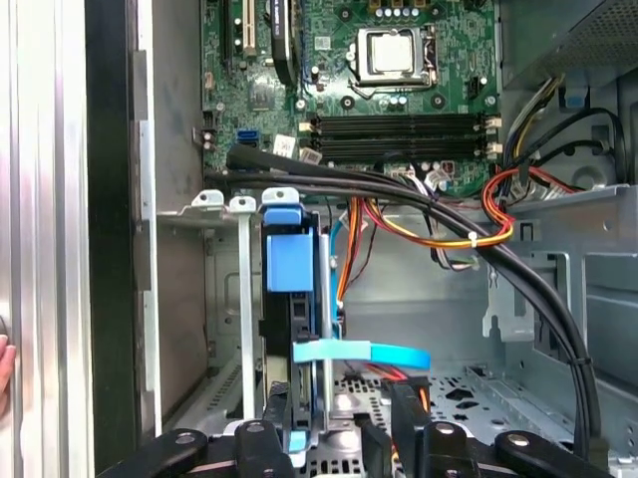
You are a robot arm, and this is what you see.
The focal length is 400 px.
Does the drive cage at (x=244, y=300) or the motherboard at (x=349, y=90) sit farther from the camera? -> The motherboard.
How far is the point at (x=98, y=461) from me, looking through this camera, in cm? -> 16.7 cm.
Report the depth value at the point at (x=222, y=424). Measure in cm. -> 21.1 cm.
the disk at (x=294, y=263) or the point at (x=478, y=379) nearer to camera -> The disk at (x=294, y=263).
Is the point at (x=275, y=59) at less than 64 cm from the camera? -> Yep.
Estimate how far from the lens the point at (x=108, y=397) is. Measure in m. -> 0.167 m.
